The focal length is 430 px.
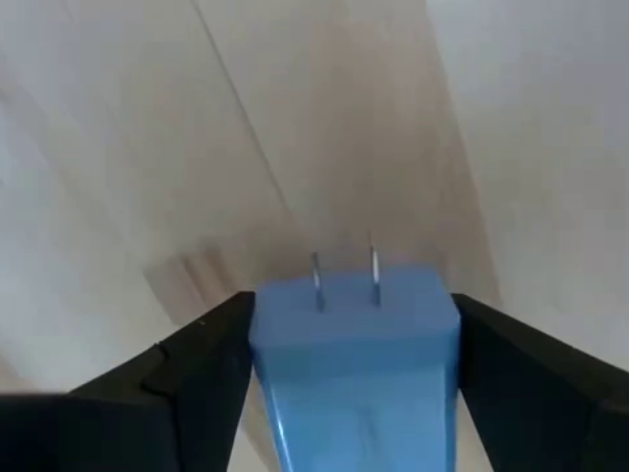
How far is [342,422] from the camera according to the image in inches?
3.53

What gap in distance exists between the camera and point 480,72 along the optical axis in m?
0.093

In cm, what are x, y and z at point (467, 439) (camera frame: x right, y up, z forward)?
(4.9, -6.5, 13.6)

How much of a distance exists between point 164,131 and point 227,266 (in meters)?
0.037

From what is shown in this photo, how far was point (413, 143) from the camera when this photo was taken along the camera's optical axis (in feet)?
0.324

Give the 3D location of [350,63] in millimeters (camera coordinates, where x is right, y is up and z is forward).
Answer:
(8, 37, 92)

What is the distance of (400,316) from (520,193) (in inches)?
1.77

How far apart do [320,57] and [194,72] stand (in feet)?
0.091

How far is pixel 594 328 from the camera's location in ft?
0.387

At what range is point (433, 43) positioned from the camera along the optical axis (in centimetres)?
9.0

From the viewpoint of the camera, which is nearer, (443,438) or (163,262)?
(443,438)

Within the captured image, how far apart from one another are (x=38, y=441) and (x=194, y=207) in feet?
0.245

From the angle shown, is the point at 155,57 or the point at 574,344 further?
the point at 574,344

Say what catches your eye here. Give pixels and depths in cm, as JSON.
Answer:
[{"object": "light blue block", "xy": [353, 348], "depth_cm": 8.3}]

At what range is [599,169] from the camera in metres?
0.100

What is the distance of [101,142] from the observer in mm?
100

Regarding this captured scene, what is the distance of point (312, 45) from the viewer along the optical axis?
0.299 feet
